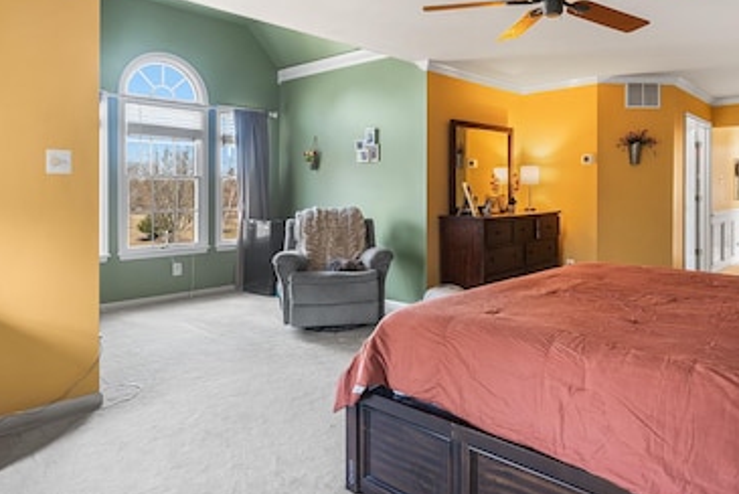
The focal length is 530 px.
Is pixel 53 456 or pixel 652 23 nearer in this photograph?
pixel 53 456

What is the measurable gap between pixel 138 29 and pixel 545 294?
5.27m

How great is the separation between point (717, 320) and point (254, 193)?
546 cm

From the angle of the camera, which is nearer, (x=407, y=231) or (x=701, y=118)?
(x=407, y=231)

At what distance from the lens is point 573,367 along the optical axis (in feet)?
5.50

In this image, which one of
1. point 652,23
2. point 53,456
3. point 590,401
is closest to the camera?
point 590,401

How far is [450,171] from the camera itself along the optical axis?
220 inches

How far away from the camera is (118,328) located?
16.7ft

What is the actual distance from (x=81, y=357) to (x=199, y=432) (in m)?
0.87

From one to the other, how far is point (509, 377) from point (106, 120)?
5238 millimetres

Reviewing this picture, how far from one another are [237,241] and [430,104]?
2961 millimetres

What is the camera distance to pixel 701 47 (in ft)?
14.5

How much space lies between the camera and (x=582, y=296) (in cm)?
248

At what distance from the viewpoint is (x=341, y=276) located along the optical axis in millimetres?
4793

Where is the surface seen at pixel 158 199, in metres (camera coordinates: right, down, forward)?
(-2.32, -0.57, 6.17)

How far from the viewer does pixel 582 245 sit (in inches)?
248

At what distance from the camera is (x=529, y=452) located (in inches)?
70.1

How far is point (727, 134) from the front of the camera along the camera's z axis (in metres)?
7.93

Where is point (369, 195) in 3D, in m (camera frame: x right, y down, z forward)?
(0.02, -0.60, 5.93)

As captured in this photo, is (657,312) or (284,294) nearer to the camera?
(657,312)

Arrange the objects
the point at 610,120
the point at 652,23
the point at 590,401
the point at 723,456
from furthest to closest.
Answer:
the point at 610,120 > the point at 652,23 > the point at 590,401 > the point at 723,456

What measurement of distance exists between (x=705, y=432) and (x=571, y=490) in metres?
0.47

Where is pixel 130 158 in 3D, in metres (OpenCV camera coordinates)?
(-2.53, -0.98, 5.89)
